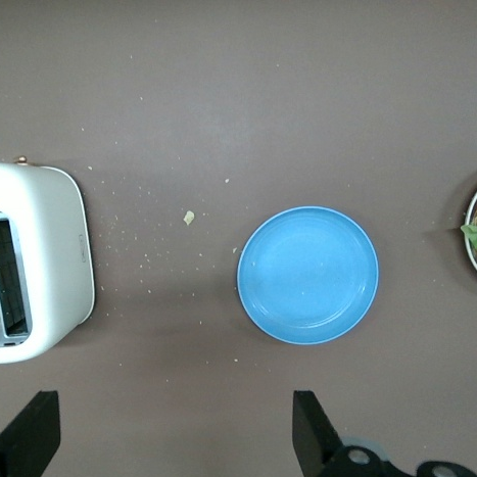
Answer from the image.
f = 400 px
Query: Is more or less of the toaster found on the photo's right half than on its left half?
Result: Less.
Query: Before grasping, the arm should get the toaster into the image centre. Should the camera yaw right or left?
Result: Left.
